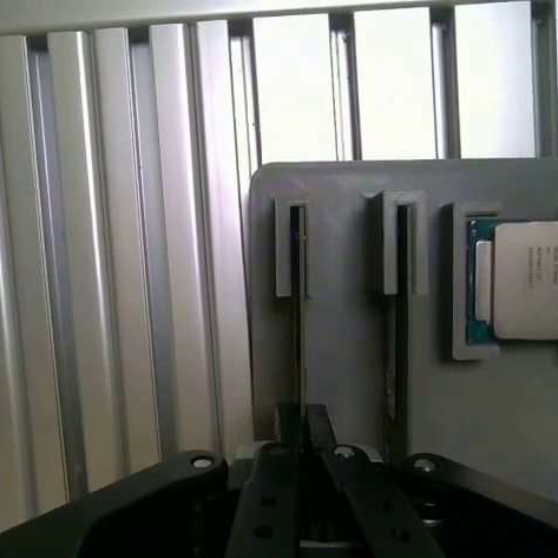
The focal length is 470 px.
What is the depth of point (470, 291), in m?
0.17
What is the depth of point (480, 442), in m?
0.18
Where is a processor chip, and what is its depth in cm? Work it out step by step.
Position in the image: (543, 260)
Opposite edges: (545, 222), (545, 339)
Size in pixels = 339 − 222 = 117 px
Physical size ≈ 4.2 cm
Distance = focal length × physical size ÷ size in pixels = 470 × 4.2 ÷ 117 = 16.9 cm
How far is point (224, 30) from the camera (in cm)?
18.2
